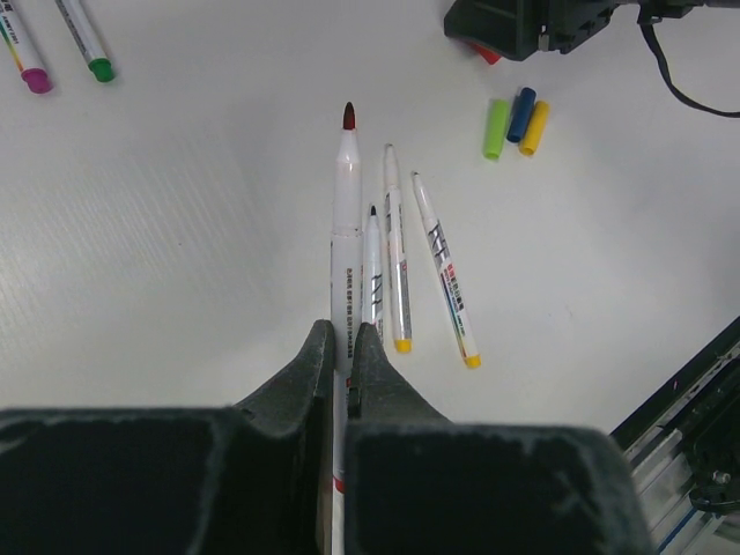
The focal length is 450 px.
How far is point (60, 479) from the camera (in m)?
0.031
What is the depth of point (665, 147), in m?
0.399
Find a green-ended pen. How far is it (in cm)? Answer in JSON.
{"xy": [81, 28], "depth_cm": 22.2}
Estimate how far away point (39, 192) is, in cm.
21.3
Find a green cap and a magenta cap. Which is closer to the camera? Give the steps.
Green cap: pixel (500, 106), depth ≈ 31.9 cm
Magenta cap: pixel (37, 80), depth ≈ 21.3 cm
Depths: 21.3 < 31.9
Closer to the camera: magenta cap
